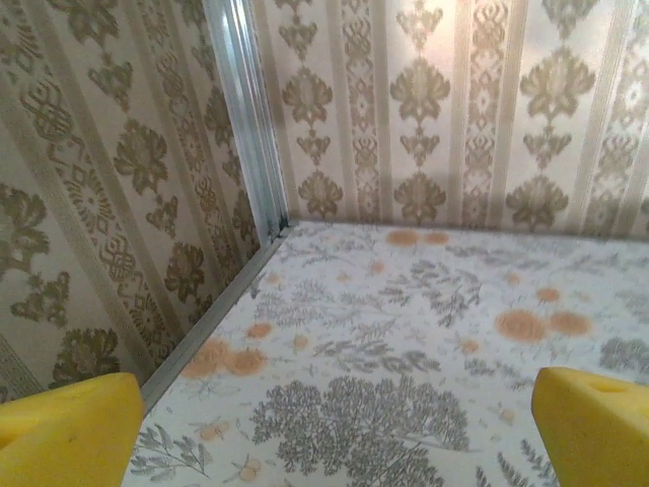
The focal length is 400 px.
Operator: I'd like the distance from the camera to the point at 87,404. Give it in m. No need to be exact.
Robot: 0.08 m
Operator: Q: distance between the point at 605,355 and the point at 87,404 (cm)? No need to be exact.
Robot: 36 cm
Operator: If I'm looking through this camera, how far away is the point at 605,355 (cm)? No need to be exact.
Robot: 31 cm
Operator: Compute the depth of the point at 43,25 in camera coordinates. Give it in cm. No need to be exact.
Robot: 29 cm
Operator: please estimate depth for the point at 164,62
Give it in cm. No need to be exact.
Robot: 40 cm
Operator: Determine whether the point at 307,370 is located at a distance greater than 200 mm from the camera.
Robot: yes
